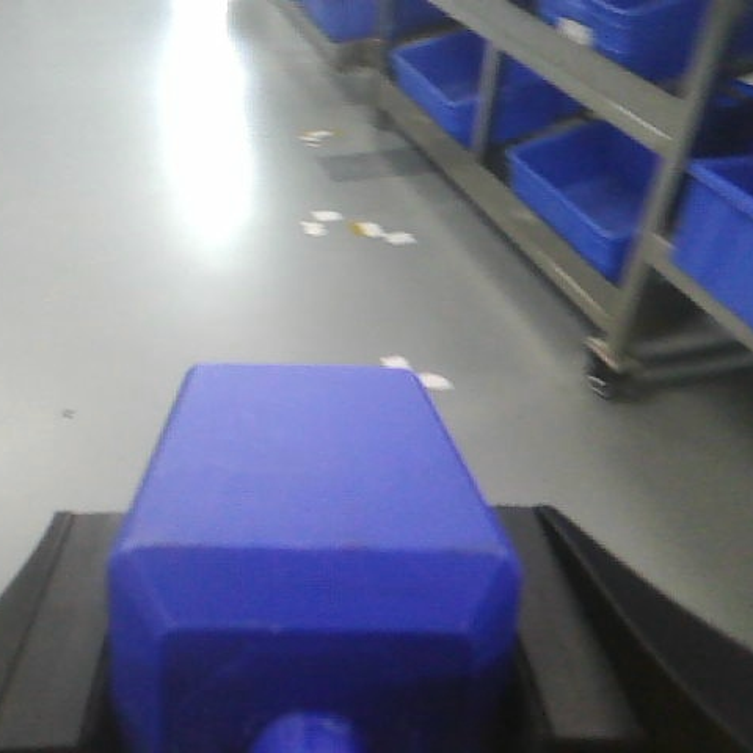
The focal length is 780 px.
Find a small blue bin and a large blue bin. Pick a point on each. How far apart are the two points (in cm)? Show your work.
Small blue bin: at (584, 176), depth ≈ 190.1 cm
Large blue bin: at (312, 560), depth ≈ 8.4 cm
Difference across the image ≈ 81.6 cm
Depth difference = 190.1 - 8.4 = 181.7 cm
Distance = sqrt(difference across the image^2 + depth difference^2) = sqrt(81.6^2 + 181.7^2) = 199.2 cm
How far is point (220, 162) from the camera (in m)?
2.328
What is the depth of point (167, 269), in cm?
189.6
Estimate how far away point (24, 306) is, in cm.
176.3
